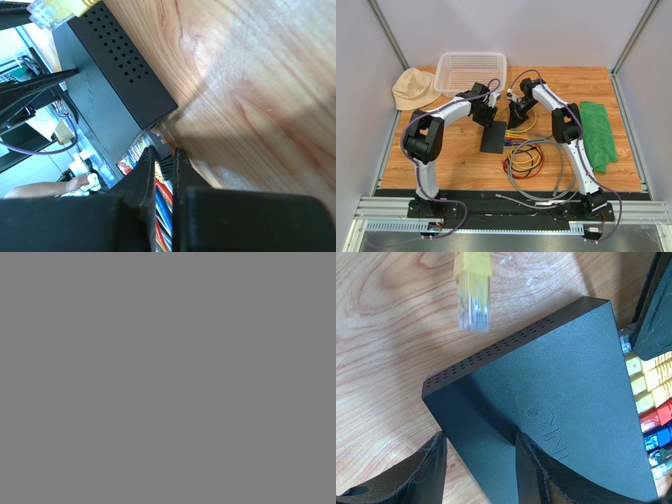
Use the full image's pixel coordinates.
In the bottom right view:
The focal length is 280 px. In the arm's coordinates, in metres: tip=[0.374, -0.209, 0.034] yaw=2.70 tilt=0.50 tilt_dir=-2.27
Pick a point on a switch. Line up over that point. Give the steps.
Switch: at (552, 408)
Going straight down, the gripper lands at: (481, 440)
Gap right in the picture ≈ 0.037 m
Gap up in the picture ≈ 0.017 m
Picture right, in the arm's axes = (cos(yaw), sin(yaw)) = (cos(2.70), sin(2.70)) = (-0.904, 0.427)
Picture up, in the arm's axes = (-sin(yaw), cos(yaw)) = (-0.427, -0.904)
Move = gap right × picture right + gap up × picture up = 0.037 × (-0.904, 0.427) + 0.017 × (-0.427, -0.904) = (-0.041, 0.000) m
Target = tip + move = (0.374, -0.209) + (-0.041, 0.000) = (0.333, -0.209) m
Distance to move = √((-0.041)² + 0.000²) = 0.041 m
Lined up already (within 0.02 m)? 0.041 ≥ 0.02, so no
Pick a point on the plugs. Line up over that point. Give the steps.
Plugs: at (655, 386)
Going straight down, the gripper lands at: (481, 440)
Gap right in the picture ≈ 0.103 m
Gap up in the picture ≈ 0.023 m
Picture right, in the arm's axes = (cos(yaw), sin(yaw)) = (cos(2.70), sin(2.70)) = (-0.904, 0.427)
Picture up, in the arm's axes = (-sin(yaw), cos(yaw)) = (-0.427, -0.904)
Move = gap right × picture right + gap up × picture up = 0.103 × (-0.904, 0.427) + 0.023 × (-0.427, -0.904) = (-0.103, 0.023) m
Target = tip + move = (0.374, -0.209) + (-0.103, 0.023) = (0.271, -0.186) m
Distance to move = √((-0.103)² + 0.023²) = 0.106 m
Lined up already (within 0.02 m)? 0.106 ≥ 0.02, so no
